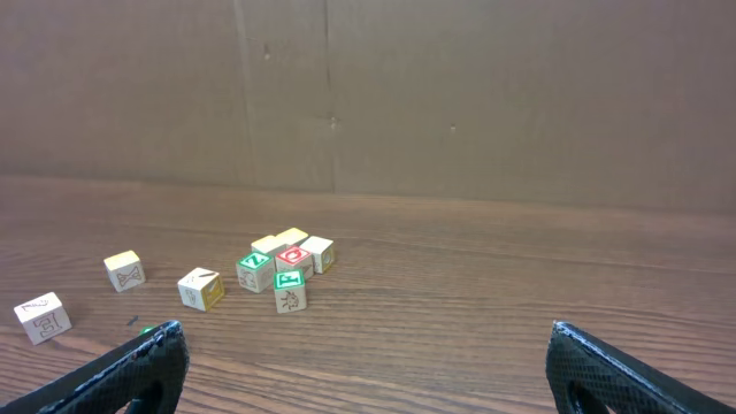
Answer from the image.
### How far ahead along the tool axis is the white-faced block at [41, 314] from the TCP?
7.6 inches.

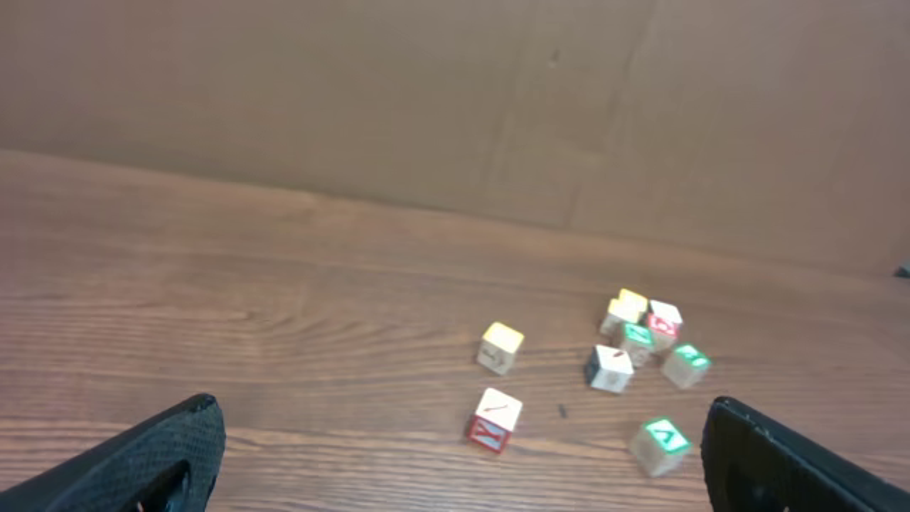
### How far ahead along the tool axis is the white-faced block at [659, 447] from the TCP?
7.2 inches.

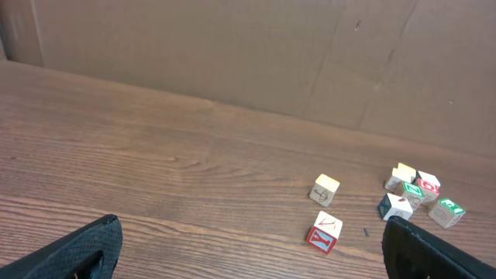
### How far ahead along the tool axis is the white-faced block at [446, 212] from the TCP?
8.7 inches.

